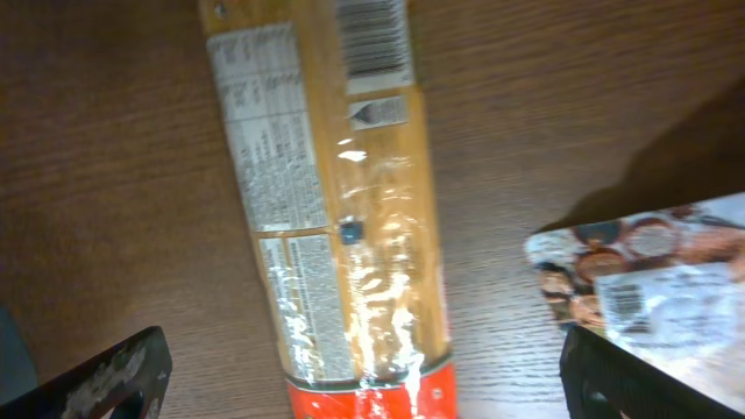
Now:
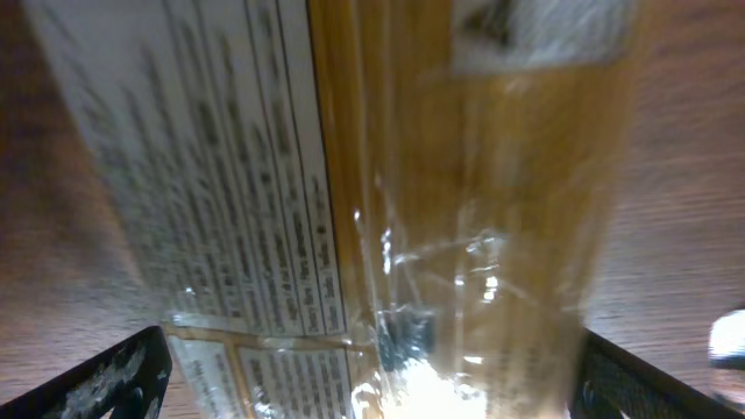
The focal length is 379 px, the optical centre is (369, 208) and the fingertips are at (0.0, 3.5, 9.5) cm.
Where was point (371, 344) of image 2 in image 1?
[338, 233]
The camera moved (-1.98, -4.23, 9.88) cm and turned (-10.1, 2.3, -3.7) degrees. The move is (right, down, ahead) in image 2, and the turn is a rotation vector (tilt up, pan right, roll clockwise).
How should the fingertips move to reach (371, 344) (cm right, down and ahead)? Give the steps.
Same point in image 1: (338, 233)
Lens distortion: small
Corrected for the turn = (338, 233) rotated by (10.1, -2.3, 3.7) degrees = (323, 163)
Shift in y = 163 - 344 = -181 px
Pixels from centre = 163 - 208 = -45 px
Depth = (focal length * move down - pixels from centre * move ahead) / shift = (379 * (-4.23) - (-45) * 9.88) / (-181) = (-1603.17 - (-444.6)) / (-181) = -1158.57 / (-181) = 6.4 cm
Right of the camera = (x - centre x) * depth / focal length = (371 - 369) * 6.4 / 379 = 0.0 cm
Down from the camera = (y - centre y) * depth / focal length = (344 - 208) * 6.4 / 379 = 2.3 cm
From the fingertips = (right, down, depth) - fingertips = (0.0, 2.3, 6.4) - (0.0, 3.5, 9.5) = (0.0, -1.2, -3.1) cm
Between the fingers? no
